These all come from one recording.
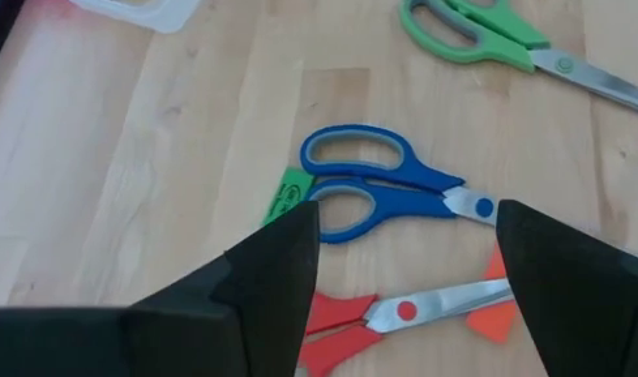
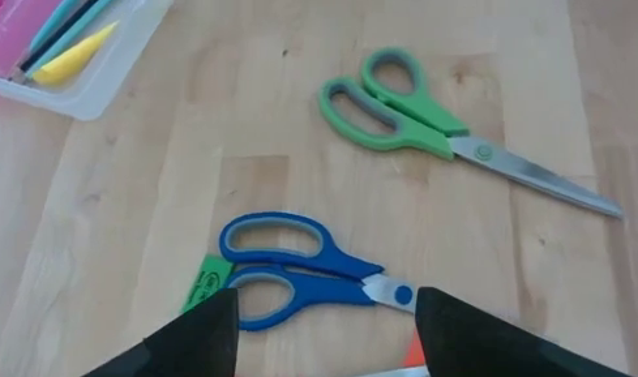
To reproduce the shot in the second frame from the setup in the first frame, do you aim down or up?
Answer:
up
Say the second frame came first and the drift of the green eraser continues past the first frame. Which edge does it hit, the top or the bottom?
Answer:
the top
